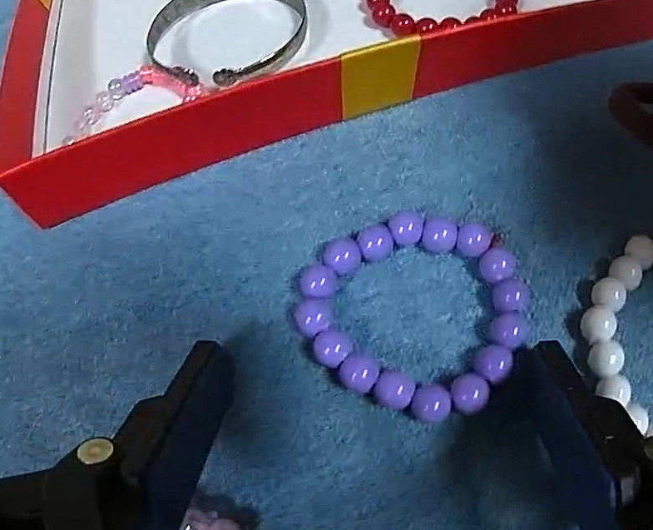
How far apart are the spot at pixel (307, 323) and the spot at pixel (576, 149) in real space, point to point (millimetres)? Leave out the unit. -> 103
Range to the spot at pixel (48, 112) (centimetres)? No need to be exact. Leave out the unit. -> 18
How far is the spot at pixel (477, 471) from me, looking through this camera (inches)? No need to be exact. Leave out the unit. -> 4
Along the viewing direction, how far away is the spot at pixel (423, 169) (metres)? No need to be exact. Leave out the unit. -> 0.15
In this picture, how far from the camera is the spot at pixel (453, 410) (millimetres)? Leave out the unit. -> 119
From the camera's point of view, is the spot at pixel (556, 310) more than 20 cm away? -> No
